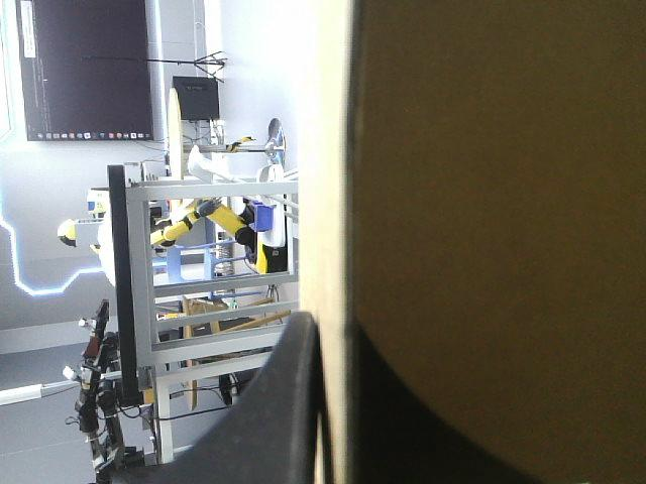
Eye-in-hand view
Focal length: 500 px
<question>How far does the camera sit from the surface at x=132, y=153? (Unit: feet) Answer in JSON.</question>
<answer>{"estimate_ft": 17.6}</answer>
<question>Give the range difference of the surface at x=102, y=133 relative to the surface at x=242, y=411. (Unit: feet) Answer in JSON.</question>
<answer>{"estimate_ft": 17.1}</answer>
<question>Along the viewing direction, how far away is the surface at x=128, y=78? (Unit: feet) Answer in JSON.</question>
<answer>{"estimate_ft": 17.3}</answer>
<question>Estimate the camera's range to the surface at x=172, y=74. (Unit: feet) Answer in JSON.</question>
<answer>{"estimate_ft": 17.8}</answer>
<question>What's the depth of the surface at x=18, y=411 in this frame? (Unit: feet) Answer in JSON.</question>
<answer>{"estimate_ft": 12.6}</answer>
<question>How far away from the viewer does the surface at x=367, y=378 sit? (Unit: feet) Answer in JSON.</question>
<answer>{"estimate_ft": 0.3}</answer>
